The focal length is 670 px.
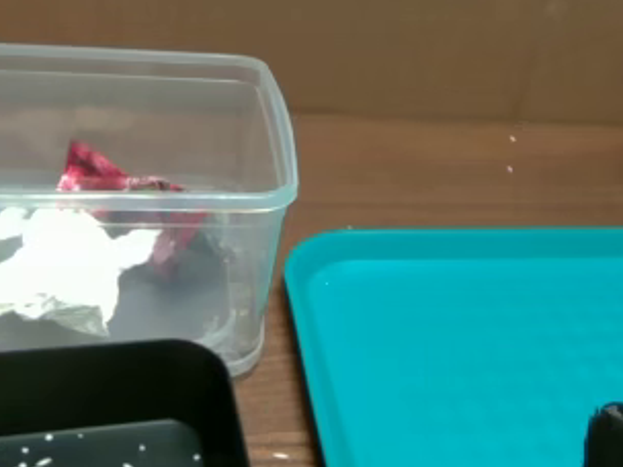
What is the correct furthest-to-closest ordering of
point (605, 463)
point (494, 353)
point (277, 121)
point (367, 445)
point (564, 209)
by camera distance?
point (564, 209) > point (494, 353) > point (277, 121) > point (367, 445) > point (605, 463)

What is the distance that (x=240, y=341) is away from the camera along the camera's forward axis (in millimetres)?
333

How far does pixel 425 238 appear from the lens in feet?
1.43

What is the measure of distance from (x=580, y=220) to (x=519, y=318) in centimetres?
15.1

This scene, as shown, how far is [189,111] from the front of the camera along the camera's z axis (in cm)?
42.3

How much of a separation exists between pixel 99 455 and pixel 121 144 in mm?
219

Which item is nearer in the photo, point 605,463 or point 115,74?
point 605,463

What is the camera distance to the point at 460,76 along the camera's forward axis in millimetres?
630

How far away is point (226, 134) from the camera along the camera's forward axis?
1.425 feet

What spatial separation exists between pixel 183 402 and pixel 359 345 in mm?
107

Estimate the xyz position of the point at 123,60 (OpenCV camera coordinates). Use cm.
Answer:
(-11.6, -10.7, 39.9)

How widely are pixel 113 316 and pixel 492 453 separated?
7.28 inches

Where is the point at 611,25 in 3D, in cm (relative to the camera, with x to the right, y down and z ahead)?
(27.9, -19.4, 62.4)

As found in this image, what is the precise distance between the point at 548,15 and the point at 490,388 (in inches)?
15.77

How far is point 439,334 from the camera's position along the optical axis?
14.84 inches

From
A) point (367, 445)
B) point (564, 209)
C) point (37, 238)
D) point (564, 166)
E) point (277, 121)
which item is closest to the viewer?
point (37, 238)

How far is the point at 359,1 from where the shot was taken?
57.4 centimetres

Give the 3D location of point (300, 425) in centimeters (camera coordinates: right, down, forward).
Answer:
(-0.6, 8.8, 31.4)

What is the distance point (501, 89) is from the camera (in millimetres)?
643

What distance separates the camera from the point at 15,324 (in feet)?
1.00

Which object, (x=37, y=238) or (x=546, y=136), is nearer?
(x=37, y=238)

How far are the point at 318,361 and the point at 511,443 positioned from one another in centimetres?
9.7

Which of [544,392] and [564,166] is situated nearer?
[544,392]
